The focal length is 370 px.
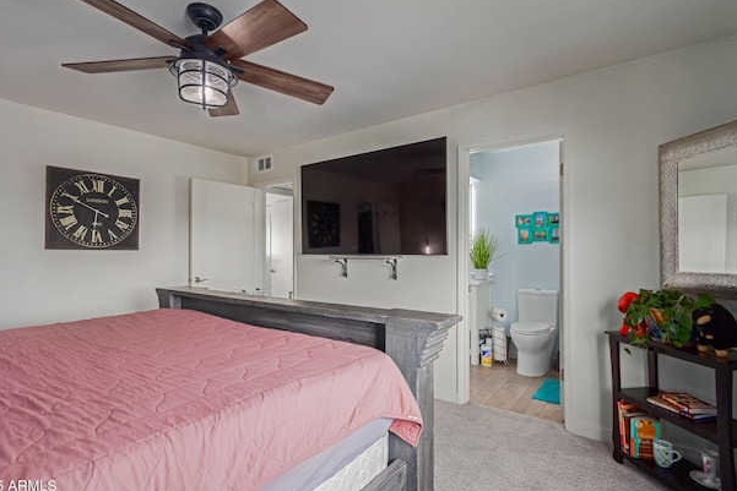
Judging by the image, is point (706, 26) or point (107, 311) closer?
point (706, 26)

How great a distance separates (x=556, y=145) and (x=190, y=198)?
391 cm

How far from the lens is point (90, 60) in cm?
217

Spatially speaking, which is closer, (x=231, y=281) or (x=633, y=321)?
(x=633, y=321)

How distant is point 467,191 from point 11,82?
3291mm

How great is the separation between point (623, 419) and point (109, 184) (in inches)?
166

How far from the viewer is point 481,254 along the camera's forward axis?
416 cm

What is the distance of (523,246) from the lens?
425cm

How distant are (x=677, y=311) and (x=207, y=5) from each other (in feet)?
8.63

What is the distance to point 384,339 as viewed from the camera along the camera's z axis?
1.52 meters

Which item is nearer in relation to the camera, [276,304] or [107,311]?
[276,304]

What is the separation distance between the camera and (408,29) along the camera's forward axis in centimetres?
194

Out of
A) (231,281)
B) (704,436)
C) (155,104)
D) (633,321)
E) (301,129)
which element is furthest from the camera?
(231,281)

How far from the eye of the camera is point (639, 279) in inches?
89.4

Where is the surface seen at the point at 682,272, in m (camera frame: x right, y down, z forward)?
(1.70, 0.15, 2.04)

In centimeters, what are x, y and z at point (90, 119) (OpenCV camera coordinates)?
(-240, -109, 315)

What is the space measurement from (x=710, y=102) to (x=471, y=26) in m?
1.39

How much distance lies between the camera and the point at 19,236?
2811mm

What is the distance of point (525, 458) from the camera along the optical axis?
215 centimetres

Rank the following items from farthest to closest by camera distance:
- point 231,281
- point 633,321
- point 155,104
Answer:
point 231,281, point 155,104, point 633,321

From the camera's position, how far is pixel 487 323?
14.0 feet

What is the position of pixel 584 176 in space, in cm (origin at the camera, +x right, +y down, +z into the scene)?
(142, -45, 246)

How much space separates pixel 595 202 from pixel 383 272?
5.66 feet
